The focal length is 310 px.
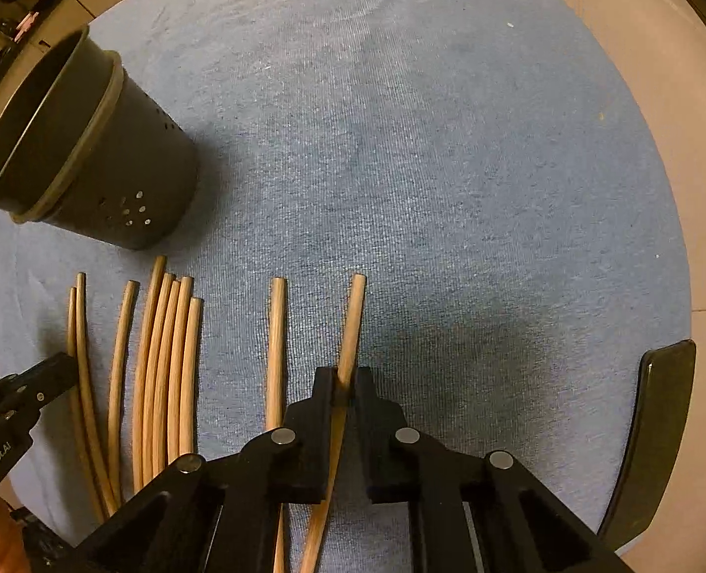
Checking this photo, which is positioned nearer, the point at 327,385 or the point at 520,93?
the point at 327,385

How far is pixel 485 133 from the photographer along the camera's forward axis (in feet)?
0.416

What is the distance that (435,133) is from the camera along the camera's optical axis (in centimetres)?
12.7

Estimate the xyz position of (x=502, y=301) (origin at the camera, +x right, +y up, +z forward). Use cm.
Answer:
(6.4, -0.6, 11.8)

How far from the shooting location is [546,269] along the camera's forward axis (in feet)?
0.389

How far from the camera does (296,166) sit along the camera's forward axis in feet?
0.422

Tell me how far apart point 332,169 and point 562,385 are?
0.145 metres

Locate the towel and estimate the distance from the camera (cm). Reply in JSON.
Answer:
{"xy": [443, 152], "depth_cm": 12.6}

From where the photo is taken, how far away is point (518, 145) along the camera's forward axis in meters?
0.125

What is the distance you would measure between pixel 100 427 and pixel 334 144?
0.200 m

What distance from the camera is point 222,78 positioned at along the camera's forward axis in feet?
0.453

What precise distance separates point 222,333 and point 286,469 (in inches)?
2.86

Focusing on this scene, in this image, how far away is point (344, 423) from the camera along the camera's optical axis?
114 mm

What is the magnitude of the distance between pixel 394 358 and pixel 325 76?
14.5 cm

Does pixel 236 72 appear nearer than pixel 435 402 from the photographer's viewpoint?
No

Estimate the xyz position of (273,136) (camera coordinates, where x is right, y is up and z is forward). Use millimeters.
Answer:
(-37, 73, 131)

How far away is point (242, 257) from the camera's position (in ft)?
0.410

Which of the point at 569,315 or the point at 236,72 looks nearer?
the point at 569,315
